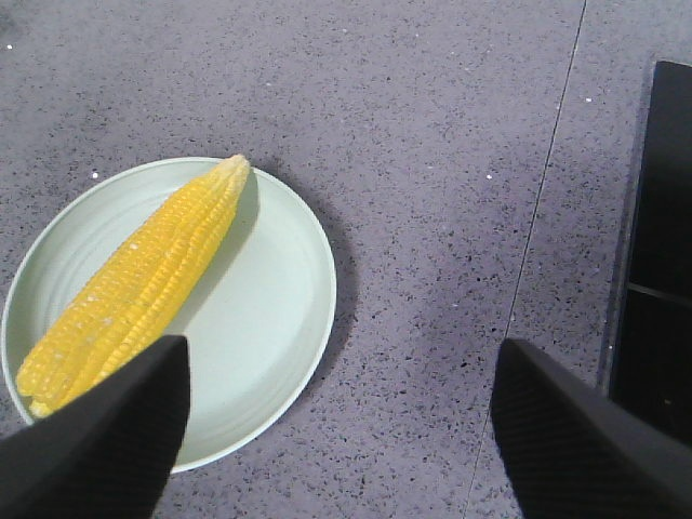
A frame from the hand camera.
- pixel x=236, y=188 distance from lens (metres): 0.338
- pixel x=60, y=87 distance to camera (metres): 0.436
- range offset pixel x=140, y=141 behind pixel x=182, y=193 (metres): 0.082
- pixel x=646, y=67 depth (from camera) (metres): 0.420
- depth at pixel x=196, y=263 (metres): 0.316
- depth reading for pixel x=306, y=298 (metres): 0.333
